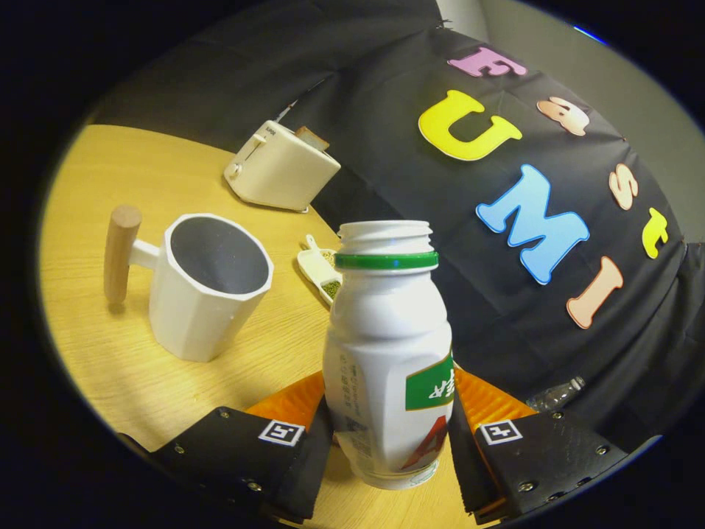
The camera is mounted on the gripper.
Q: please estimate depth for point (351,149)
(1) 747 mm
(2) 434 mm
A: 1
Q: What depth would a depth sensor at the camera report for point (303,392)?
(1) 108 mm
(2) 24 mm
(3) 51 mm
A: 1
Q: Not the pixel distance, the real one: how far is point (536,425) from point (295,356)?
(1) 494 mm
(2) 238 mm
A: 2
Q: Point (549,398) or point (507,294), which one's closer?
(1) point (507,294)
(2) point (549,398)
A: 2
Q: From the camera, how far is point (486,396)?
(1) 18 mm
(2) 86 mm
(3) 31 mm
(4) 51 mm
A: 2
Q: So which is further, point (295,356) or point (536,425)?
(1) point (536,425)
(2) point (295,356)
A: 2
Q: Could you tell me how far apart point (351,149) and point (486,396) really are?
(1) 1326 mm
(2) 850 mm
A: 2
